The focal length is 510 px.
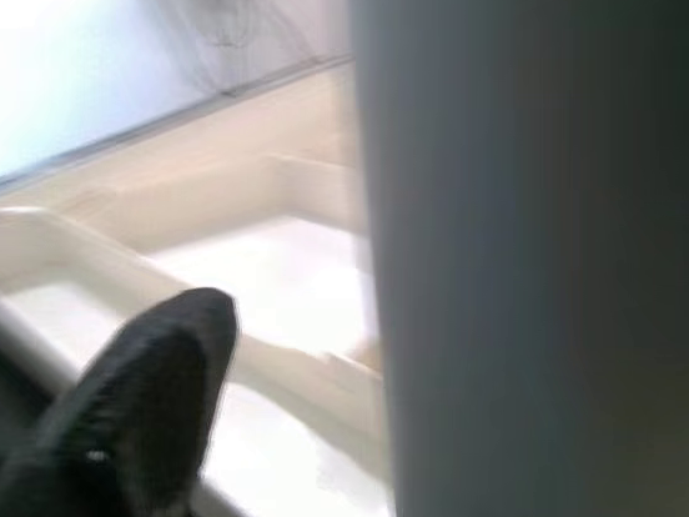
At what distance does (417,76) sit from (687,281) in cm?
2.4

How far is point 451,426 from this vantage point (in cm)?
4.7

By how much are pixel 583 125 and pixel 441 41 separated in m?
0.010

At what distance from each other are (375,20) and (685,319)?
3.2 centimetres

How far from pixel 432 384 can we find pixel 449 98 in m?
0.025

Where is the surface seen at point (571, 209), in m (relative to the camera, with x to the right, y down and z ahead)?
(0.015, -0.003, 0.034)

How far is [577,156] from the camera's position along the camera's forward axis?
1.26 inches

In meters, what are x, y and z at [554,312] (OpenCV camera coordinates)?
(0.016, 0.004, 0.038)

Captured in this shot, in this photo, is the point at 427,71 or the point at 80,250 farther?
the point at 80,250

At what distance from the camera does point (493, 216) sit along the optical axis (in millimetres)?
35

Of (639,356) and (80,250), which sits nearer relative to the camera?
(639,356)

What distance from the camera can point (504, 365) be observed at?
0.041 m

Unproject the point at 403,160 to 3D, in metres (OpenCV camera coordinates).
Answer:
(0.004, -0.007, 0.037)

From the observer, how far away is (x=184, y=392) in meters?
0.072

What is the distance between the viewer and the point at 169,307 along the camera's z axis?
8.4cm

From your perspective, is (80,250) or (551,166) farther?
(80,250)

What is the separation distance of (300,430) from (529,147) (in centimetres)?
15.1

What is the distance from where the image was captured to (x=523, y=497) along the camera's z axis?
49 mm

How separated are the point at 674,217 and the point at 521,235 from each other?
0.40 inches

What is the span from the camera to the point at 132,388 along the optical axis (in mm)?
63

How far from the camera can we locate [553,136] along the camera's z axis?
0.032 m
